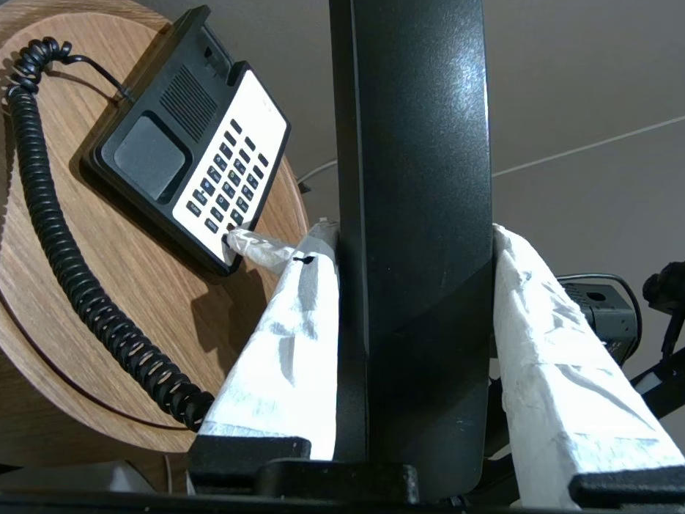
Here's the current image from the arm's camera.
[request] Along the viewing direction, how far away is the surface at x=591, y=262?
[reply] About 88.8cm
[request] Along the viewing direction, how far away is the surface at x=5, y=313?
[reply] About 29.3cm
[request] Along the viewing direction, how far away is the surface at x=319, y=185?
[reply] About 106.6cm
[request] Along the viewing direction, how far away is the surface at x=47, y=452?
[reply] About 36.3cm
[request] Along the viewing direction, how far away is the surface at x=153, y=318?
[reply] About 38.9cm
